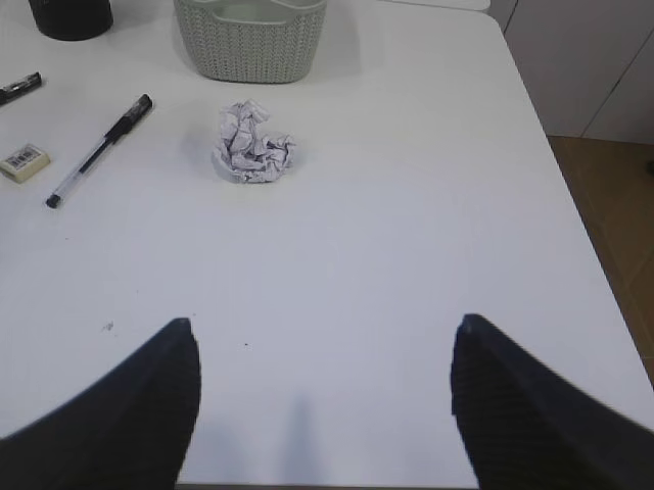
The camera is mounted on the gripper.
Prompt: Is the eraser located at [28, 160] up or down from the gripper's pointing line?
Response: Move down.

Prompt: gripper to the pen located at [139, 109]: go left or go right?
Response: left

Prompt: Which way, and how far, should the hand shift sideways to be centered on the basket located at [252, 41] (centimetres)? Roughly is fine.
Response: From here, 6 cm to the left.

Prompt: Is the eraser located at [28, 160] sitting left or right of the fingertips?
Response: Left!

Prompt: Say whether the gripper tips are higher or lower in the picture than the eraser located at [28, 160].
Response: The gripper tips are lower in the picture.

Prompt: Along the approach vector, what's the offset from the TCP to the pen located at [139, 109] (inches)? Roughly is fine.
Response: Approximately 15 in.

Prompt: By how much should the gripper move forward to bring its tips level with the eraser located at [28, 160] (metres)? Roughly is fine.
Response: 0.31 m from the fingertips.

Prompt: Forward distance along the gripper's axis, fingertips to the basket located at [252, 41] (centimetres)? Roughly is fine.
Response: Roughly 41 cm ahead of the tips.

